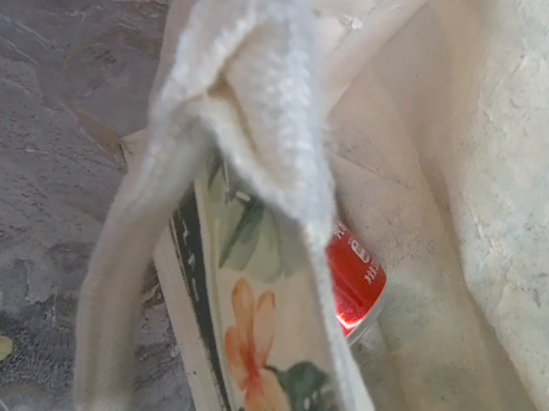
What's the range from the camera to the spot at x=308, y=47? 77 mm
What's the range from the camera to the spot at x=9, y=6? 327 mm
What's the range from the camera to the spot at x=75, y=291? 295 mm
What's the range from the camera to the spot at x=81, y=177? 312 mm
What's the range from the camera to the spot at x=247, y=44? 79 mm
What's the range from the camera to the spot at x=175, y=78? 85 mm
